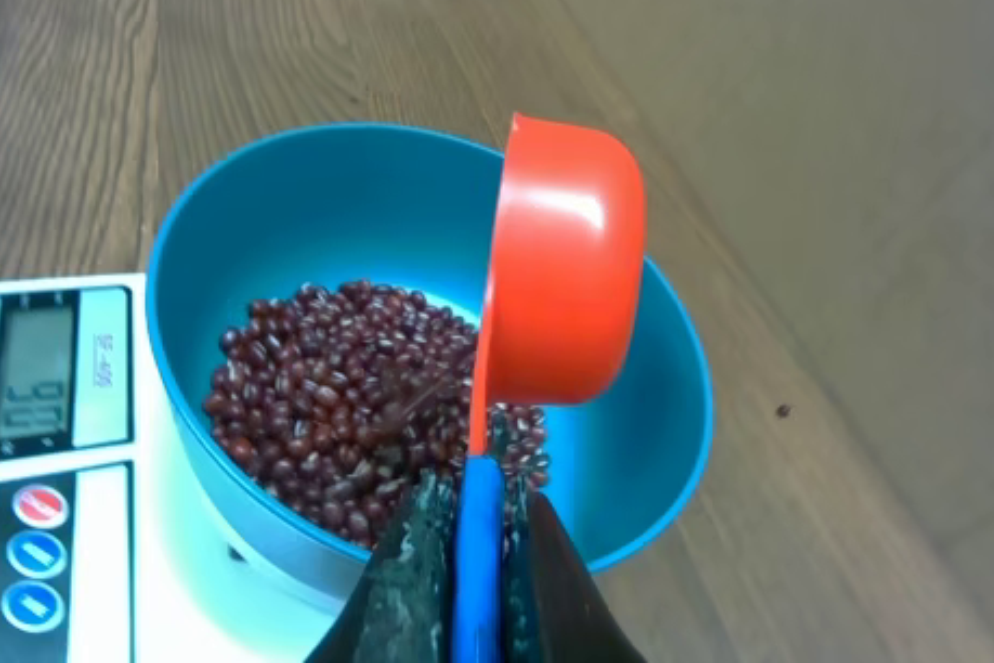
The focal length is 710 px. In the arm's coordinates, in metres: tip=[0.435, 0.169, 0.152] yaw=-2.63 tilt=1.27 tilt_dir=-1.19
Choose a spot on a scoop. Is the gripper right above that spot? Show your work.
Scoop: at (570, 211)
Spot straight below the gripper: below the picture
Error right in the picture ≈ 0.008 m
Error up in the picture ≈ 0.060 m
Picture right, in the arm's axes = (cos(yaw), sin(yaw)) = (cos(-2.63), sin(-2.63)) = (-0.872, -0.490)
Picture up, in the arm's axes = (-sin(yaw), cos(yaw)) = (0.490, -0.872)
Move = error right · picture right + error up · picture up = 0.008 · (-0.872, -0.490) + 0.060 · (0.490, -0.872) = (0.022, -0.056) m
Target = tip + move = (0.435, 0.169) + (0.022, -0.056) = (0.457, 0.113) m
Distance to move = √(0.022² + (-0.056)²) = 0.060 m
Lined up (within 0.02 m)? 0.060 ≥ 0.02, so no
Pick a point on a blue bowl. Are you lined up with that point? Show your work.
Blue bowl: at (338, 204)
Spot straight below the gripper: below the picture
Error right in the picture ≈ -0.026 m
Error up in the picture ≈ 0.165 m
Picture right, in the arm's axes = (cos(yaw), sin(yaw)) = (cos(-2.63), sin(-2.63)) = (-0.872, -0.490)
Picture up, in the arm's axes = (-sin(yaw), cos(yaw)) = (0.490, -0.872)
Move = error right · picture right + error up · picture up = -0.026 · (-0.872, -0.490) + 0.165 · (0.490, -0.872) = (0.104, -0.131) m
Target = tip + move = (0.435, 0.169) + (0.104, -0.131) = (0.539, 0.038) m
Distance to move = √(0.104² + (-0.131)²) = 0.167 m
Lined up (within 0.02 m)? 0.167 ≥ 0.02, so no
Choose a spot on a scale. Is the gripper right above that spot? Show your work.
Scale: at (59, 555)
Spot straight below the gripper: below the picture
Error right in the picture ≈ -0.071 m
Error up in the picture ≈ 0.042 m
Picture right, in the arm's axes = (cos(yaw), sin(yaw)) = (cos(-2.63), sin(-2.63)) = (-0.872, -0.490)
Picture up, in the arm's axes = (-sin(yaw), cos(yaw)) = (0.490, -0.872)
Move = error right · picture right + error up · picture up = -0.071 · (-0.872, -0.490) + 0.042 · (0.490, -0.872) = (0.082, -0.002) m
Target = tip + move = (0.435, 0.169) + (0.082, -0.002) = (0.517, 0.167) m
Distance to move = √(0.082² + (-0.002)²) = 0.082 m
Lined up (within 0.02 m)? 0.082 ≥ 0.02, so no
